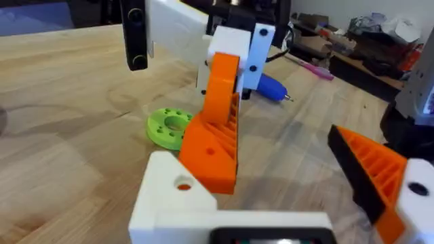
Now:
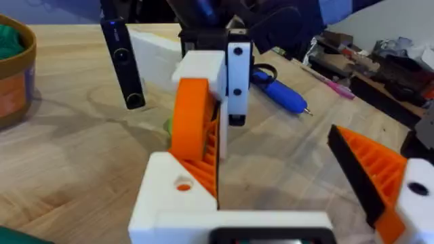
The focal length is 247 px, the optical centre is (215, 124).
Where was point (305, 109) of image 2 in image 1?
[285, 95]
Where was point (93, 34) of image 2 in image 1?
[60, 41]
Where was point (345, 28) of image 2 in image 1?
[318, 9]
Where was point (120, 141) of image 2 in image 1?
[97, 151]
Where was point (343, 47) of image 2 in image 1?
[319, 28]
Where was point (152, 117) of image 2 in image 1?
[129, 122]
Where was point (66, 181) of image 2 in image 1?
[42, 201]
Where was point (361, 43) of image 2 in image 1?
[336, 22]
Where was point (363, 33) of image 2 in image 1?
[338, 12]
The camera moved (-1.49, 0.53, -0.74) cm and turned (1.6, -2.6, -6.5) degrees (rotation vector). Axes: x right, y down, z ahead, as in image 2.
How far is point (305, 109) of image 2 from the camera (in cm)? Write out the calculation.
Match in image 1: (285, 95)
Lens distortion: small
Corrected for the turn = (285, 95) rotated by (-1.6, 2.6, 6.5) degrees = (300, 110)
Disparity in x = 300 - 305 = -5 px, too small to triangulate
Depth by eye ~ 59.1 cm
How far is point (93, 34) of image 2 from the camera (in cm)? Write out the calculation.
Match in image 1: (60, 41)
Lens distortion: small
Corrected for the turn = (60, 41) rotated by (-1.6, 2.6, 6.5) degrees = (86, 35)
Disparity in x = 86 - 93 = -7 px, too small to triangulate
Depth by eye ~ 55.4 cm
